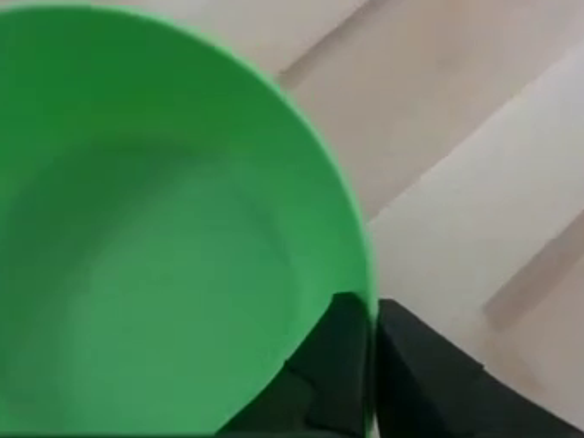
Is point [186, 150] at less than 10 cm from the camera? (yes/no)
=> no
Tell me the distance between the camera and point [311, 55]. In cm, please. Number only.
=> 17.9
Length of the straight line joining point [186, 150] and point [401, 33], in cm? Number only.
=> 8.6
I need to know which is nearer the camera, point [498, 55] or point [296, 359].
=> point [296, 359]
Roughly how far is point [296, 359] from point [311, 55] in the actual scene, in cm? Number only.
=> 12.5
Work out how far point [401, 33] is from the camera's viewpoint. In cm, please. Number only.
=> 18.8
Give me the range from the camera to point [571, 105]. In cm, please. Number only.
=> 20.4
